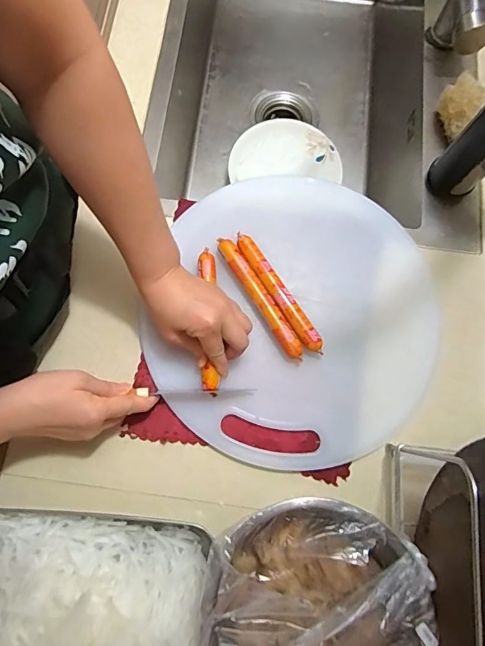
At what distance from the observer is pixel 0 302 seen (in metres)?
0.369

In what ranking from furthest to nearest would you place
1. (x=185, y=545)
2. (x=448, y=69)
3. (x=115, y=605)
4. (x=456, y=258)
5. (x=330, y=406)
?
(x=448, y=69), (x=456, y=258), (x=330, y=406), (x=185, y=545), (x=115, y=605)

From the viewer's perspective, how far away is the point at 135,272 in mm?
407

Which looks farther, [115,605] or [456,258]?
[456,258]

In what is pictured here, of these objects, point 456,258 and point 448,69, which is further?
point 448,69

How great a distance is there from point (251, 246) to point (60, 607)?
408 mm

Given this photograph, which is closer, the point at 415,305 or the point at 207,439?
the point at 207,439

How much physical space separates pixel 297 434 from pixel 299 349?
95 millimetres

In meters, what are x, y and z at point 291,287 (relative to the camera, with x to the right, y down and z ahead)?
(0.059, -0.044, 0.515)

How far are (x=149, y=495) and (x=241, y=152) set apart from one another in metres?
0.581

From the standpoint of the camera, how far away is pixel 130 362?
0.484 meters

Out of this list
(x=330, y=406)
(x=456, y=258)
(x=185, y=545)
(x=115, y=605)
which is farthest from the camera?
(x=456, y=258)

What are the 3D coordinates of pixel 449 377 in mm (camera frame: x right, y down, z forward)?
(241, 64, 506)

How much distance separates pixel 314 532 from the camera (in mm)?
385

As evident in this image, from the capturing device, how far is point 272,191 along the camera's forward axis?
0.538 m

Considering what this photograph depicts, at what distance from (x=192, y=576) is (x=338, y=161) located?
0.680 metres

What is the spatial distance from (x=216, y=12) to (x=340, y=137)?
376mm

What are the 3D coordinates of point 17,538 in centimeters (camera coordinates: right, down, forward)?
(-21.9, 20.9, 40.5)

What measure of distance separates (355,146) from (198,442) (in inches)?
24.43

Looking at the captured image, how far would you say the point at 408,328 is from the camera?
0.511 metres

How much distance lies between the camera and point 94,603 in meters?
0.371

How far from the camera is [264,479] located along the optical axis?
466mm

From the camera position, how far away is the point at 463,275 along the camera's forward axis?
20.80 inches
